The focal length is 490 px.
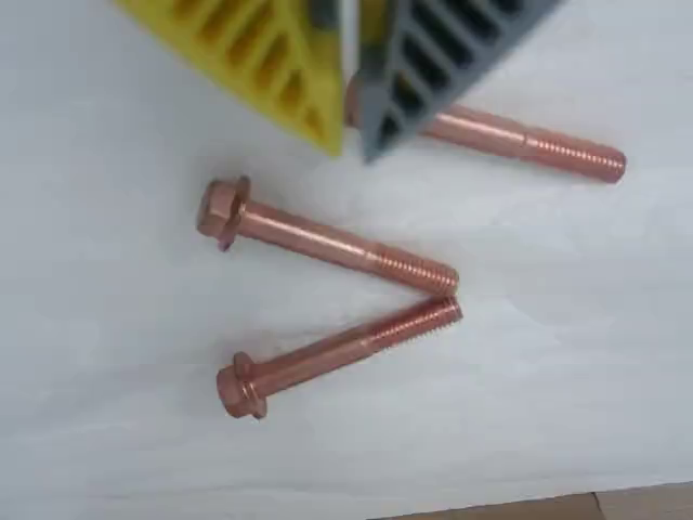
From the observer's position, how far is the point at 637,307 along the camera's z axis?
182mm

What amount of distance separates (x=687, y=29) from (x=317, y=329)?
0.16 m

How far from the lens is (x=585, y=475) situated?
18.6cm

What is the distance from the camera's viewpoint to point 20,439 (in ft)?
0.60

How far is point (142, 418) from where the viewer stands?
0.609 ft

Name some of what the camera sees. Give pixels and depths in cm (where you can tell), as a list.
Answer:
- copper flanged bolt [326, 239]
- white sheet [109, 379]: 18.3 cm
- bare copper bolt [531, 144]

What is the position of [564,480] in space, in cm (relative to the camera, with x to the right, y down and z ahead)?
(8.7, 8.5, 18.6)

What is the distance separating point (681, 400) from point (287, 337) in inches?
5.89

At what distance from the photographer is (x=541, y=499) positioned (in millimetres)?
187

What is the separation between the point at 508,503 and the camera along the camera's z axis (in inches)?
7.39

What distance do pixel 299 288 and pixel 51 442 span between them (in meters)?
0.11

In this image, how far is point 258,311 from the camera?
7.26 inches

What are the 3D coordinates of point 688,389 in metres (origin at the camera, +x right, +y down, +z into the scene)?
(0.132, 0.051, 0.184)

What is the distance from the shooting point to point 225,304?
0.18 m
